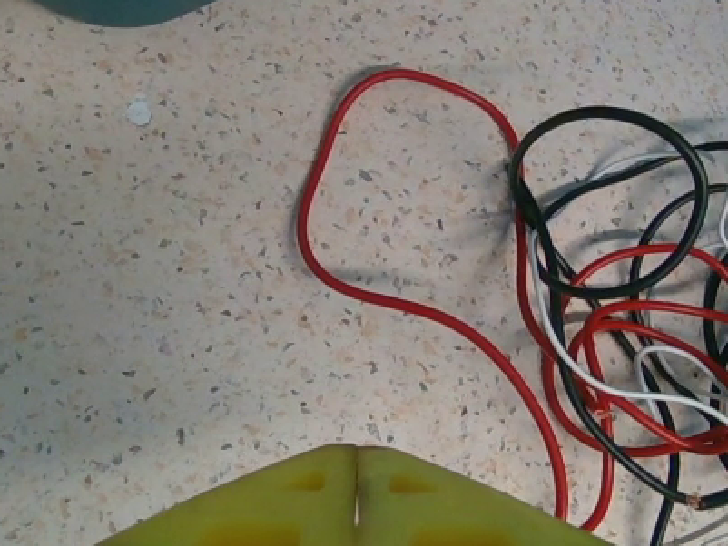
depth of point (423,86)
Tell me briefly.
Around 24.2 cm.
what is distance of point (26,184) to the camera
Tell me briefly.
It's roughly 19.1 cm from the lens.
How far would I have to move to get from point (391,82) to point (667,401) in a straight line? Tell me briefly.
Somewhere around 14.4 cm.
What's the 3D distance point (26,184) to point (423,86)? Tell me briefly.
I'd say 13.1 cm.
